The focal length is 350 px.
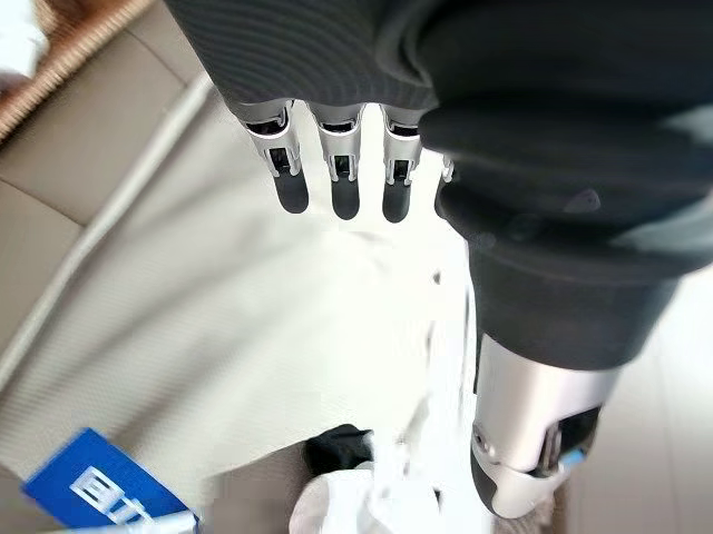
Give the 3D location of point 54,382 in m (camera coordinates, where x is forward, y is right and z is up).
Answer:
(0.250, -0.226, -0.069)

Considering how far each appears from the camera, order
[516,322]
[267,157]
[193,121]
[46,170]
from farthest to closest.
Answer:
[193,121] → [46,170] → [267,157] → [516,322]

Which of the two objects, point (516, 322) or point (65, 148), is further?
point (65, 148)

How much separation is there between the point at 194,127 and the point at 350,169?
1.062 ft

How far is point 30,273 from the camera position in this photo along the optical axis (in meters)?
0.281

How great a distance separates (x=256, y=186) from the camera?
1.123ft

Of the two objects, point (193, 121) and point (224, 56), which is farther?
point (193, 121)

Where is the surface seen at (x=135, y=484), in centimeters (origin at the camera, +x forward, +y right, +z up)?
(22.9, -15.2, -13.1)

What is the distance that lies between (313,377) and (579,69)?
304 mm

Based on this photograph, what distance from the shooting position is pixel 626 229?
0.050m

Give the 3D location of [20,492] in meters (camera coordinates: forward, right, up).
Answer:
(0.220, -0.225, -0.134)

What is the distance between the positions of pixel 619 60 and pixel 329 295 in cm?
31.4

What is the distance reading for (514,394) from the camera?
0.069m

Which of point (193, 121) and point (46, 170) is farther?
point (193, 121)

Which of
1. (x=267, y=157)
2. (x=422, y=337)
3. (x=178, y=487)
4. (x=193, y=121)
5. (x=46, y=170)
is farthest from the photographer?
(x=422, y=337)

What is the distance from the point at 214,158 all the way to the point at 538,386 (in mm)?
376

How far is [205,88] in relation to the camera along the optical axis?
1.385ft

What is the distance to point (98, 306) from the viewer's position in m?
0.279

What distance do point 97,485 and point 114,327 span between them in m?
0.110

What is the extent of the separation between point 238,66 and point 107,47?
416 millimetres

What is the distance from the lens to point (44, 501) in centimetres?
21.9

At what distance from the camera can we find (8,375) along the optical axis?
0.259 metres

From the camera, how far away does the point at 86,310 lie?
278 mm
